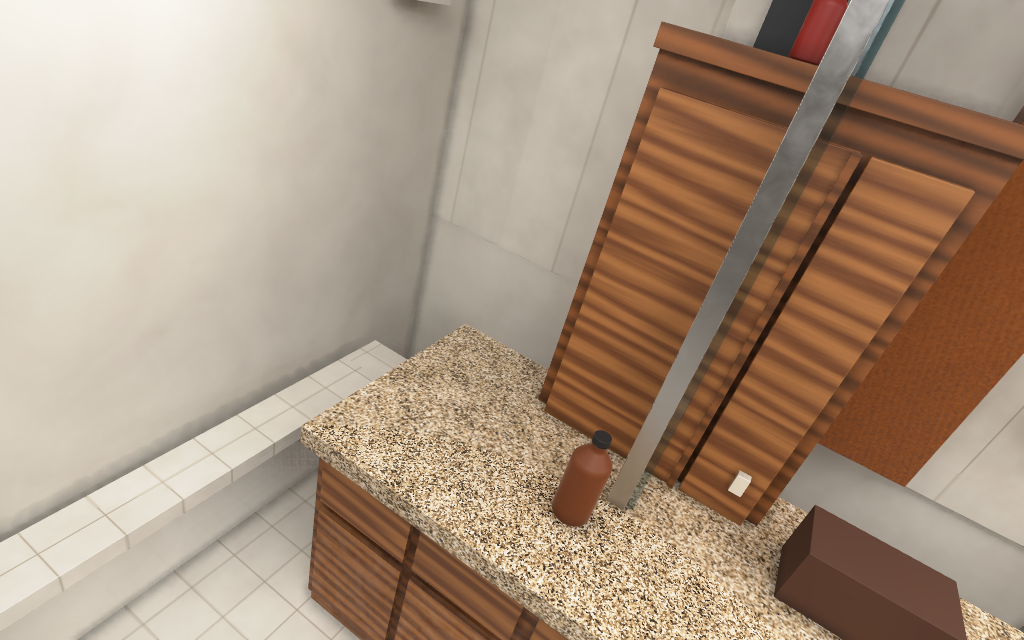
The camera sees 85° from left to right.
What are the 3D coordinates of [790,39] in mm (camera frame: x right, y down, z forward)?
(663, -667, 1321)

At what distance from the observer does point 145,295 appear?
141.9 cm

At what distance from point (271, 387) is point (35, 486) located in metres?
0.71

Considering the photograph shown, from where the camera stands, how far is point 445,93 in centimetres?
208.7

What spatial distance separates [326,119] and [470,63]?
0.66 metres

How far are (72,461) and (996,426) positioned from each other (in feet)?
8.37

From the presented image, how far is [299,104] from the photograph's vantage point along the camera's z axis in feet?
5.10

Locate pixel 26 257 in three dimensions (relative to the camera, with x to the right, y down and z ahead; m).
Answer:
(-1.007, -0.130, 1.152)

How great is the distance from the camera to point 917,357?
1.51m

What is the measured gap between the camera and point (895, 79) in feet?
4.77

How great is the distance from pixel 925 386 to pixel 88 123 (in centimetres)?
211.9

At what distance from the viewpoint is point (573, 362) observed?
1.58m

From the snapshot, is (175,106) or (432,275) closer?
(175,106)

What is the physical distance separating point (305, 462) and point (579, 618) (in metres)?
1.38

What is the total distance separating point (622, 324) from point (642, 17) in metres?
0.98

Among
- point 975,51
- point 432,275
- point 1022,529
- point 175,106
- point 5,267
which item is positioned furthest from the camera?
point 432,275

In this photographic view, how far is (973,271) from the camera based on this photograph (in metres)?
1.38

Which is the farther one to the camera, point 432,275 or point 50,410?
point 432,275

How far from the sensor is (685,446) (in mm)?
1489

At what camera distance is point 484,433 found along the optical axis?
1551mm

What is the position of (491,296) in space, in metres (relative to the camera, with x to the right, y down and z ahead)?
(-0.088, -0.101, 2.383)

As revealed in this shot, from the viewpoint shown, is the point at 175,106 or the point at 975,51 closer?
the point at 175,106

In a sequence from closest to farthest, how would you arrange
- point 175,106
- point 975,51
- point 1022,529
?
point 175,106, point 975,51, point 1022,529
